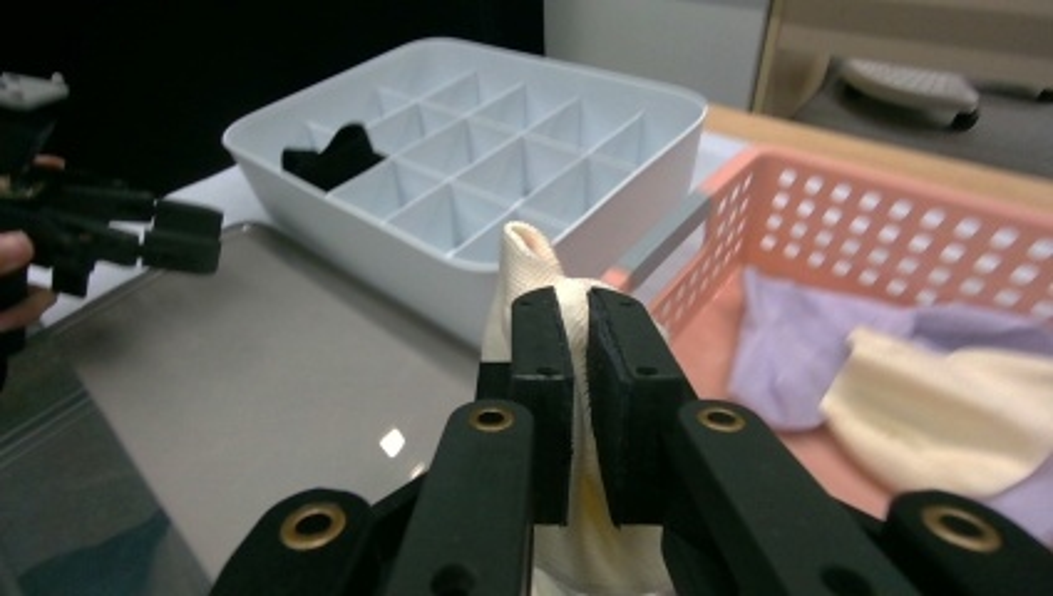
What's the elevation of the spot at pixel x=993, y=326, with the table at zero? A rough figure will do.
~4 cm
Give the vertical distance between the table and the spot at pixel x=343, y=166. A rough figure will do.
~7 cm
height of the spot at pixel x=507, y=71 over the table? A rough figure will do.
~7 cm
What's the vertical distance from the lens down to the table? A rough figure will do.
~25 cm
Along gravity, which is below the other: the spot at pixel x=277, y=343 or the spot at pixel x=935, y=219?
the spot at pixel x=277, y=343
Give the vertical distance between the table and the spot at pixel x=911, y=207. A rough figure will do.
~8 cm
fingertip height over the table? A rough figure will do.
~17 cm
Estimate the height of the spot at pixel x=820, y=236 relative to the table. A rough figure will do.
~5 cm
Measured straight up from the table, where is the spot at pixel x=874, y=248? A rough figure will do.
~5 cm
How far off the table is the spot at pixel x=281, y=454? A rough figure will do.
~0 cm
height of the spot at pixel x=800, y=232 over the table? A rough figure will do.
~5 cm
